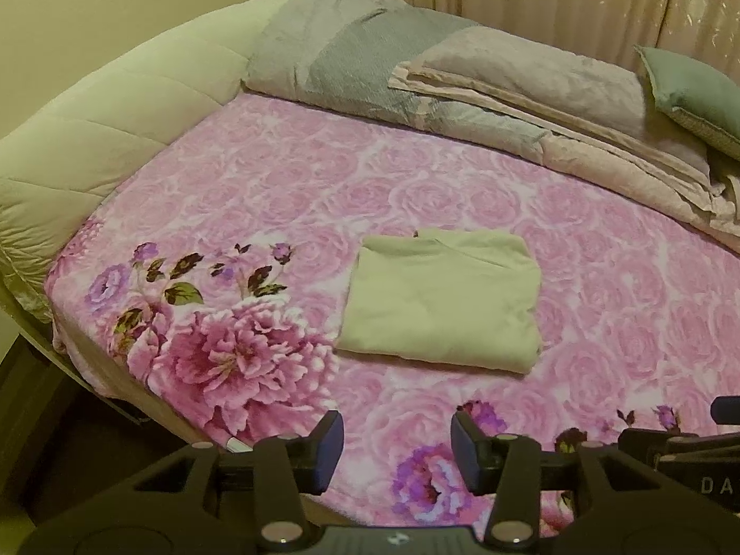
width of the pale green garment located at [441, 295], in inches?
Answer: About 9.4 in, judging by the image.
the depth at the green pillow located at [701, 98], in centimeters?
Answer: Somewhere near 50.2 cm.
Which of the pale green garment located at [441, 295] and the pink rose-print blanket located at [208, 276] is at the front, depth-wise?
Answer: The pale green garment is the nearer one.
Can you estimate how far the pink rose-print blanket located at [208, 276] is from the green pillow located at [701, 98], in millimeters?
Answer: About 972 mm apart.
